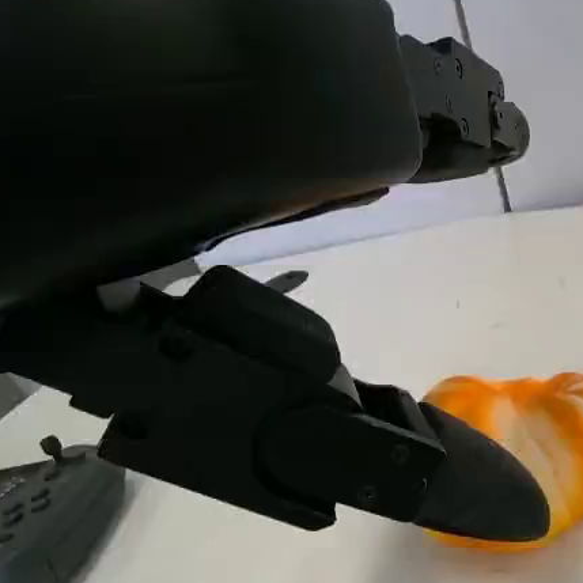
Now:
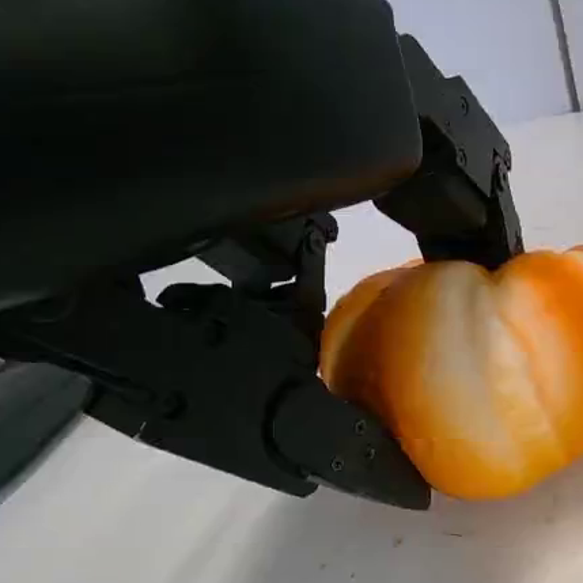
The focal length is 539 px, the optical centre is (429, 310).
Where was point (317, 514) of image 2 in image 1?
[387, 571]
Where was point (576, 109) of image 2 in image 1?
[509, 211]
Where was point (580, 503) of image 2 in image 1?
[579, 539]
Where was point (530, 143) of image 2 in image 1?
[474, 241]
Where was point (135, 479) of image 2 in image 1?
[205, 563]
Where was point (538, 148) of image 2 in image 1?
[483, 247]
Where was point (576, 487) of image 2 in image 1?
[574, 528]
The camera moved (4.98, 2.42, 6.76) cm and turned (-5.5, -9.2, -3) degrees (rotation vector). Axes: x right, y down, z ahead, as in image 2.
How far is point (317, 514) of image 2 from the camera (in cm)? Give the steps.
Match in image 1: (387, 571)
Lens distortion: small
Corrected for the turn = (387, 571) rotated by (5.5, 9.2, 3) degrees = (462, 509)
Shift in x = 462 - 317 = 145 px
Pixels from centre = 462 - 429 = 33 px
Depth = (focal length · move right - pixels from centre · move ahead) / shift = (539 · 4.98 - 33 · 6.76) / 145 = (2684.22 - 223.08) / 145 = 2461.14 / 145 = 17.0 cm
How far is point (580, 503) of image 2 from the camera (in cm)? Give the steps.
Match in image 1: (579, 539)
Lens distortion: small
Corrected for the turn = (579, 539) rotated by (5.5, 9.2, 3) degrees = (658, 501)
Shift in x = 658 - 580 = 78 px
Pixels from centre = 658 - 429 = 229 px
Depth = (focal length · move right - pixels from centre · move ahead) / shift = (539 · 4.98 - 229 · 6.76) / 78 = (2684.22 - 1548.04) / 78 = 1136.18 / 78 = 14.6 cm
